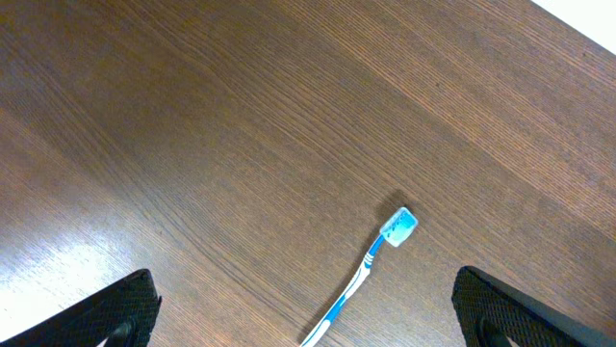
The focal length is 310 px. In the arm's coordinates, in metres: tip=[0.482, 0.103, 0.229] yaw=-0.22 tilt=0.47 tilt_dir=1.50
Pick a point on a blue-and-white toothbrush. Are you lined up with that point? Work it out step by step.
Blue-and-white toothbrush: pixel (397, 229)
Where the gripper would land: (324, 208)
Error right in the image ≈ 0.074 m
Error up in the image ≈ -0.019 m
Image right, in the arm's axes = (cos(yaw), sin(yaw)) = (cos(-0.22), sin(-0.22)) = (0.976, -0.218)
Image up, in the arm's axes = (-sin(yaw), cos(yaw)) = (0.218, 0.976)
Move = error right × image right + error up × image up = 0.074 × (0.976, -0.218) + (-0.019) × (0.218, 0.976) = (0.068, -0.035) m
New position = tip + move = (0.482, 0.103) + (0.068, -0.035) = (0.550, 0.068) m
Distance to move = √(0.068² + (-0.035)²) = 0.076 m
Lined up (within 0.02 m)? 0.076 ≥ 0.02, so no
